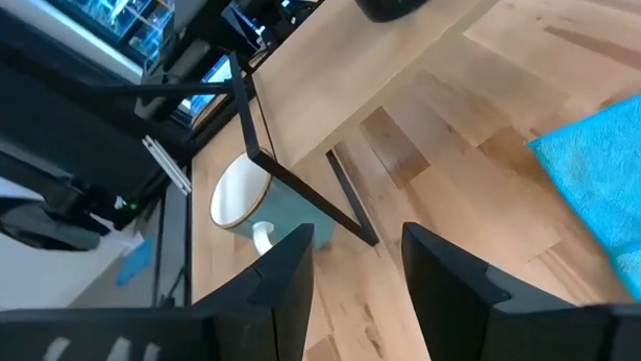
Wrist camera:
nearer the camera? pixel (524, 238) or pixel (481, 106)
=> pixel (524, 238)
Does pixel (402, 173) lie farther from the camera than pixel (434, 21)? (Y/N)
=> Y
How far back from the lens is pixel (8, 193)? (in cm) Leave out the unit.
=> 235.2
